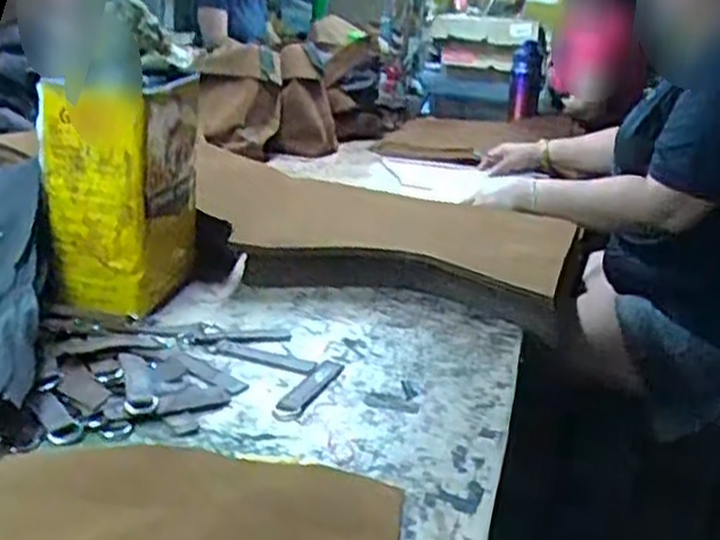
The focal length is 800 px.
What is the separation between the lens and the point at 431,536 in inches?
21.46

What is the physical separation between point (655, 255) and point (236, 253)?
682 mm

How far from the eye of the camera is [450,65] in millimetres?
2665

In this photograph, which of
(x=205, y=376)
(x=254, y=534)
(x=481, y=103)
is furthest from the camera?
(x=481, y=103)

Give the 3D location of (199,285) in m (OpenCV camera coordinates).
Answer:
(-0.188, 0.018, 0.950)

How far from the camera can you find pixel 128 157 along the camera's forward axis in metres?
0.799

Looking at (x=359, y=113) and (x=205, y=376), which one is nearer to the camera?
(x=205, y=376)

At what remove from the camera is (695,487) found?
4.537 ft

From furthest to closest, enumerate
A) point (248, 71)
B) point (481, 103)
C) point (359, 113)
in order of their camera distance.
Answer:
point (481, 103) > point (359, 113) > point (248, 71)

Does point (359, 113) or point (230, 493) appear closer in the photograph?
point (230, 493)

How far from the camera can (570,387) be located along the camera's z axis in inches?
54.42

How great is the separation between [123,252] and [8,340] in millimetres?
210

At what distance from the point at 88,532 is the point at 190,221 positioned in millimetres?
495

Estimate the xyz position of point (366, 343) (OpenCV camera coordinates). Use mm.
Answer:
(7, 78, 843)

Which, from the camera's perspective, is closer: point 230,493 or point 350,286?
point 230,493

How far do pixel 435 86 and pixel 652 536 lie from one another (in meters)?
1.651

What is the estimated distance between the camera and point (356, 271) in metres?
1.002

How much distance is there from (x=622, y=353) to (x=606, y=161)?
0.416m

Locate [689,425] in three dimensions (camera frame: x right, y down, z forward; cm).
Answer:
(55.6, 26.2, 131.5)

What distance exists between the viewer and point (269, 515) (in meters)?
0.519

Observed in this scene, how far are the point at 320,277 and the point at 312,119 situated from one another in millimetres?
887

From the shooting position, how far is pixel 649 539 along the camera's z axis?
144.8cm

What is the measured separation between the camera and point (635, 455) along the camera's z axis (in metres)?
1.392
